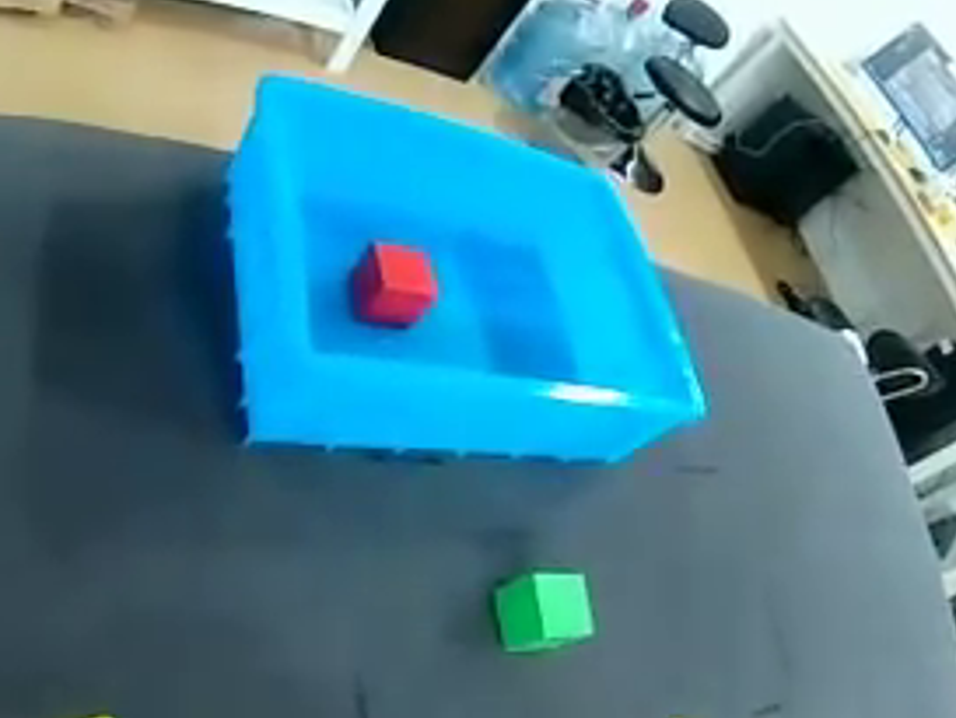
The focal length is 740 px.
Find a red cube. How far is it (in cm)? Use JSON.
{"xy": [397, 288], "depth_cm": 33.9}
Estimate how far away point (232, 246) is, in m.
0.34
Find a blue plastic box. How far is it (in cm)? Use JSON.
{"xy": [544, 359], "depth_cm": 41.4}
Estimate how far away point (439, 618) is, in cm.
31.1
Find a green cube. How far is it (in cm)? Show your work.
Position in the image: (544, 607)
Endpoints: (500, 619), (585, 602)
Apparent size = sqrt((585 - 500)^2 + (619 - 602)^2) = 87 px
Physical size: about 3.8 cm
Distance from the camera = focal length * physical size / apparent size = 740 * 3.8 / 87 = 32.3 cm
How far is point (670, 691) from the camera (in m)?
0.35
